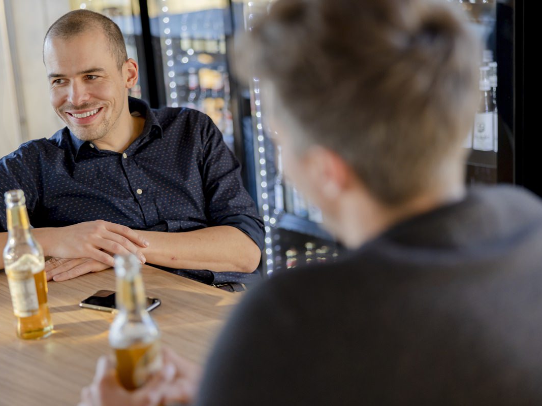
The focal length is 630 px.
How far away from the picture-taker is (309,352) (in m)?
0.61

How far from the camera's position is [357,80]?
0.65m

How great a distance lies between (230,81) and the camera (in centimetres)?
336

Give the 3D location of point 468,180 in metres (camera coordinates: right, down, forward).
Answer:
(0.79, -0.09, 2.53)

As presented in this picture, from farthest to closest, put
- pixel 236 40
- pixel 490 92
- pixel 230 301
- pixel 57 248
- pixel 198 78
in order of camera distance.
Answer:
pixel 198 78 > pixel 490 92 > pixel 57 248 > pixel 230 301 > pixel 236 40

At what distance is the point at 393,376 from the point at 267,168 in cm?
288

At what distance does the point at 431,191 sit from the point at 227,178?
53.5 inches

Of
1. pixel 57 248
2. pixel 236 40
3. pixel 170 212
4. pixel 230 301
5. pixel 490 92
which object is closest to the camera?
pixel 236 40

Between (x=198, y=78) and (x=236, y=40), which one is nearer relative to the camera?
(x=236, y=40)

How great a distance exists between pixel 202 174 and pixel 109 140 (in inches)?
12.3

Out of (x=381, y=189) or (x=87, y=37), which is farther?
(x=87, y=37)

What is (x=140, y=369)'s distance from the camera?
848mm

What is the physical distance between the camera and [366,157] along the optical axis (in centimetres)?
68

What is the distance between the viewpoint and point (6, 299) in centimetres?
149

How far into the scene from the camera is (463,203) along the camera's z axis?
2.22 feet

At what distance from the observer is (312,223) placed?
3.44 m

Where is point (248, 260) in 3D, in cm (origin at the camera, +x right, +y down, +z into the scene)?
(-7, 17, 187)

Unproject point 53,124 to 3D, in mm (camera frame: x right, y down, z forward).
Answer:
(-1351, -488, 3900)

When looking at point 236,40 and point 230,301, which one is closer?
point 236,40

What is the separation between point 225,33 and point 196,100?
460 millimetres

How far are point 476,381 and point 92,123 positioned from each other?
154cm

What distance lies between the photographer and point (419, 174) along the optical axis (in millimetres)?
689

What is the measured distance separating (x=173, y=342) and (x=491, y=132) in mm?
1629
